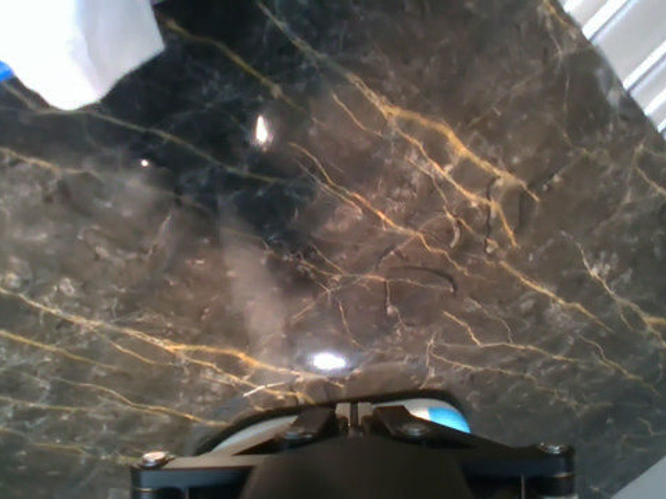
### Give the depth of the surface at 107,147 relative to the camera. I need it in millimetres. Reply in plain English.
The estimated depth of the surface at 107,147 from the camera is 224 millimetres.

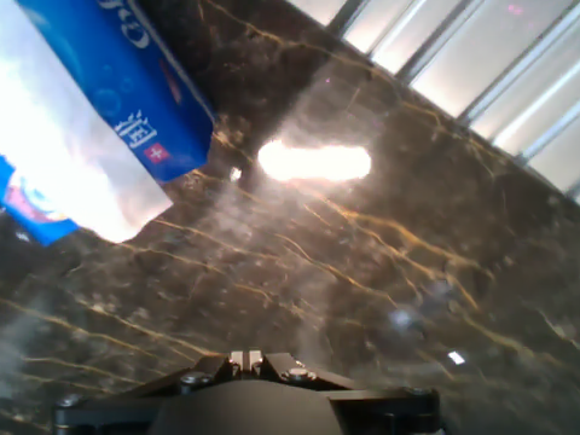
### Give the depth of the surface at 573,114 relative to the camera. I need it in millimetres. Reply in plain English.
The estimated depth of the surface at 573,114 from the camera is 269 millimetres.

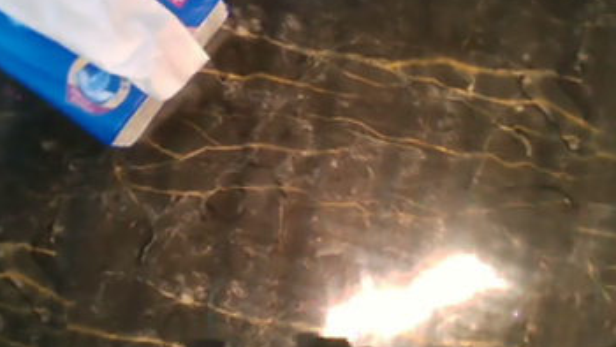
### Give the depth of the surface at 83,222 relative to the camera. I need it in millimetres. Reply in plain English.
The estimated depth of the surface at 83,222 from the camera is 420 millimetres.

